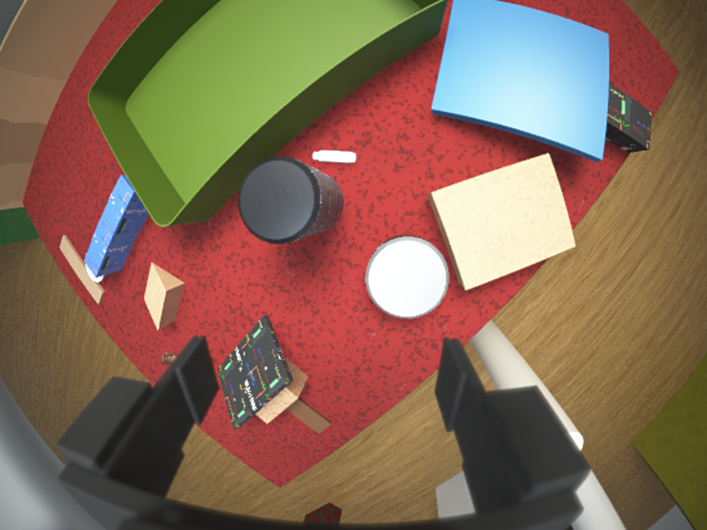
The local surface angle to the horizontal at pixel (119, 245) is 90°.
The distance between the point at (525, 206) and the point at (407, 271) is 14.0 centimeters.
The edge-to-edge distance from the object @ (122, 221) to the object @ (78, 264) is 6.4 centimeters.
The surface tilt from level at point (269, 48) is 0°.
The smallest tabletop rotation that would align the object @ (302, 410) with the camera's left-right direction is 42°.
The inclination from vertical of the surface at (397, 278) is 90°.
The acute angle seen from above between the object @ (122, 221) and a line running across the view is 46°.
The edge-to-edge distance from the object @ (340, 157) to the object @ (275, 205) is 1.3 centimeters.
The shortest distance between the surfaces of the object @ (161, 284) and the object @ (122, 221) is 4.5 centimeters.
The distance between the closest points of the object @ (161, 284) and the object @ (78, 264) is 10.1 centimeters.
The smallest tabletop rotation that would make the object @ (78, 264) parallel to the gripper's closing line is 43°.
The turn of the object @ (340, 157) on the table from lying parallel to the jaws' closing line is 6°.
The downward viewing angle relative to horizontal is 78°.
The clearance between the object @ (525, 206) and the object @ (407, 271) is 0.9 centimeters.
